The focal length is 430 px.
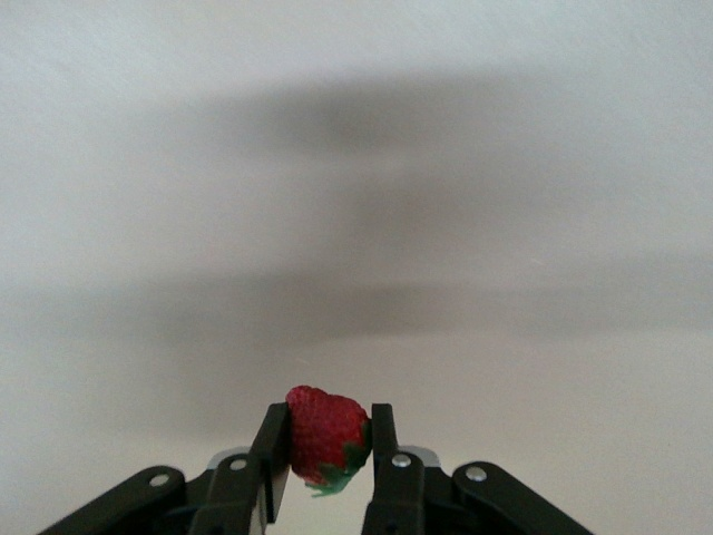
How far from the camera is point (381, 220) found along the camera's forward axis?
222 millimetres

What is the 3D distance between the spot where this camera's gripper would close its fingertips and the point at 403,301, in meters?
0.096

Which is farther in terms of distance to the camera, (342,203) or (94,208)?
(94,208)

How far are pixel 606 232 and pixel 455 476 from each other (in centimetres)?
15.1

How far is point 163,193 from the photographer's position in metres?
0.238

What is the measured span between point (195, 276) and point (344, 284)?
0.092 meters

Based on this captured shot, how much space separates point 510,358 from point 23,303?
1.070 ft

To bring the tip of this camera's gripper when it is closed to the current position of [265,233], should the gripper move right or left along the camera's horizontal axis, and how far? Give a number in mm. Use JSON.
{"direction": "left", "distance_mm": 41}

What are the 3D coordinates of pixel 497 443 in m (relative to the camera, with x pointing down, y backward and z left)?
(0.115, -0.283, -0.091)

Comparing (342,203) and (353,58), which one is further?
(342,203)

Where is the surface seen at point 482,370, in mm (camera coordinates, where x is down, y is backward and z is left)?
(60, -256, -74)

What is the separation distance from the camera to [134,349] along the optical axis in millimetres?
300

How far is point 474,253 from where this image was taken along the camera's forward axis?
0.221 meters

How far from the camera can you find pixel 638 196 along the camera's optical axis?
0.194 metres

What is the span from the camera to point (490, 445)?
0.284 metres

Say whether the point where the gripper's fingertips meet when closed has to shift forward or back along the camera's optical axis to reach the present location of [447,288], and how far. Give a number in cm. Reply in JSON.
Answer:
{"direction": "forward", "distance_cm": 7.0}

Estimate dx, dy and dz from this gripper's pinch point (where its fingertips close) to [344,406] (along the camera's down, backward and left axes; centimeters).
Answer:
(-1.3, 1.6, -0.6)

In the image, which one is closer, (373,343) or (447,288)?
(447,288)

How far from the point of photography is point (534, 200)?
20.3 centimetres

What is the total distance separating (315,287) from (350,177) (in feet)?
0.225

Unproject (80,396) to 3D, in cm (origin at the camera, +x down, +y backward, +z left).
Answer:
(9.9, -33.4, 21.8)

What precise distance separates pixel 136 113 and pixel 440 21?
0.154 metres

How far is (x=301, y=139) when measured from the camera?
209 millimetres

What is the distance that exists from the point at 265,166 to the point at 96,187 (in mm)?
105

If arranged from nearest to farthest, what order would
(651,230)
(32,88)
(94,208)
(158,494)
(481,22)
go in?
1. (158,494)
2. (481,22)
3. (651,230)
4. (32,88)
5. (94,208)

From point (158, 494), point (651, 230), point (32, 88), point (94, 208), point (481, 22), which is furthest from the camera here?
point (94, 208)

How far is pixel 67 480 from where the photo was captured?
1.288 feet
